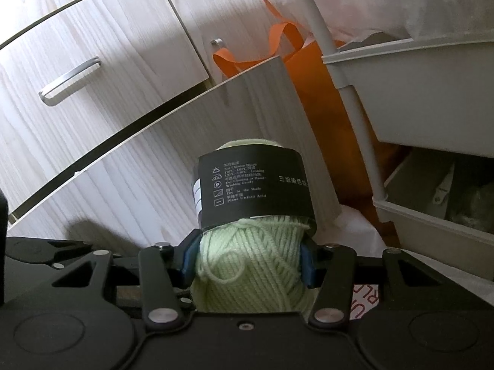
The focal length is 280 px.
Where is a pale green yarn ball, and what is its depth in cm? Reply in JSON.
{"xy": [247, 264], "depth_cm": 9.7}
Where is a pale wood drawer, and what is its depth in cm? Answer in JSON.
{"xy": [27, 140], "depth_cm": 28.8}
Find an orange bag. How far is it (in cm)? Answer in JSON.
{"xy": [318, 94], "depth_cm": 38.8}
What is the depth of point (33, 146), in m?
0.293
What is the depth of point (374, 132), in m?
0.349
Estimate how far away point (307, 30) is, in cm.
39.4
